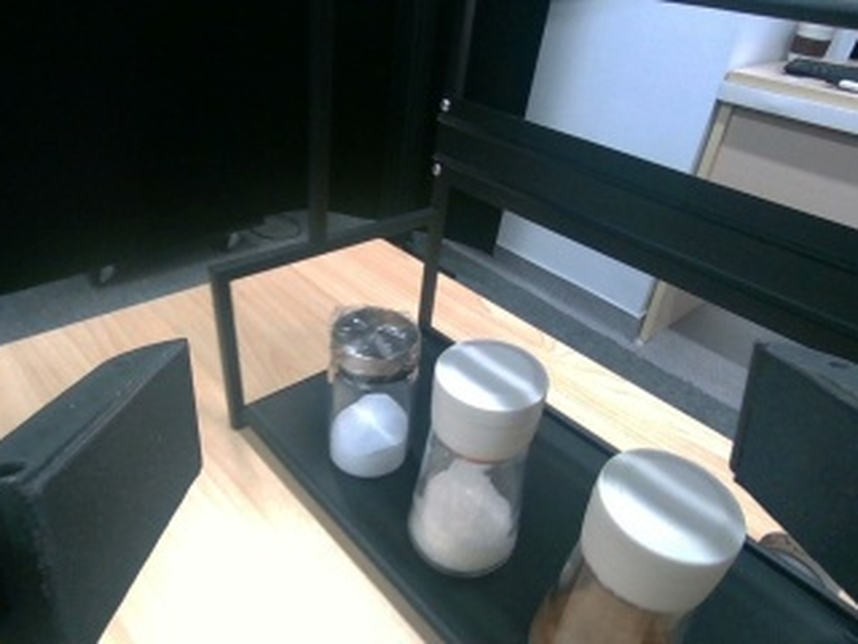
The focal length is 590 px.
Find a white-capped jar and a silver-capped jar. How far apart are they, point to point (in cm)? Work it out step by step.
White-capped jar: pixel (489, 379), depth: about 28.6 cm
Silver-capped jar: pixel (376, 334), depth: about 35.9 cm
Difference in the image plane: about 6.3 cm
Depth difference = 35.9 - 28.6 = 7.3 cm
Total distance = sqrt(difference in the image plane^2 + depth difference^2) = sqrt(6.3^2 + 7.3^2) = 9.6 cm
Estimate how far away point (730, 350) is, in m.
1.81
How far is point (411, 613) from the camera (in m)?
0.34
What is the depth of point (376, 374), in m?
0.35
